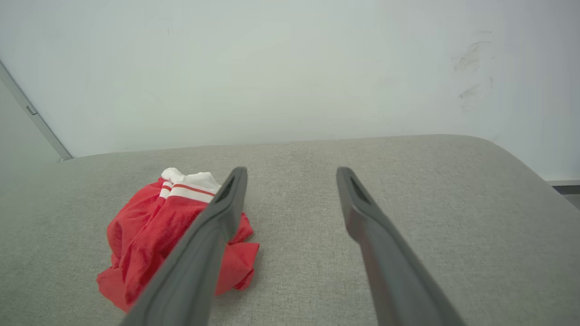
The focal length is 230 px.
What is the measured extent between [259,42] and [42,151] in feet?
3.070

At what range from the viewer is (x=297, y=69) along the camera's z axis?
1.902 ft

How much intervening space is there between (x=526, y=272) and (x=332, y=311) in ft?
0.664

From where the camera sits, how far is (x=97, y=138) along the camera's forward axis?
0.807 m

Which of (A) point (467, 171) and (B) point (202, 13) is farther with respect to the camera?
(B) point (202, 13)

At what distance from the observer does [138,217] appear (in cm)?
18.3

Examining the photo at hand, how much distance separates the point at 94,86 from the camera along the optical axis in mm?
679

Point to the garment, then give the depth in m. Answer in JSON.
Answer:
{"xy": [148, 231], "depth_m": 0.171}

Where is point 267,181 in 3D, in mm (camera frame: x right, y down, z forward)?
(-38, 31, 370)

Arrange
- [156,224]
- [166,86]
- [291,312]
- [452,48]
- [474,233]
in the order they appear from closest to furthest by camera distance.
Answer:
[156,224] < [291,312] < [474,233] < [452,48] < [166,86]

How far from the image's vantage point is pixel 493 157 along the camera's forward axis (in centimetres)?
38.1

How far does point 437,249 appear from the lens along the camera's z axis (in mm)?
245

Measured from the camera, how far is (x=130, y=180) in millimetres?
424

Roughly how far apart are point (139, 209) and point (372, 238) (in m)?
0.200

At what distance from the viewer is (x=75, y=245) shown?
11.98 inches

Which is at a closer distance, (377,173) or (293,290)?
(293,290)

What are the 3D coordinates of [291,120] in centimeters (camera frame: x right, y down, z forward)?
(0.5, -12.9, 66.4)

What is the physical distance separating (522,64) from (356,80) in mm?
394
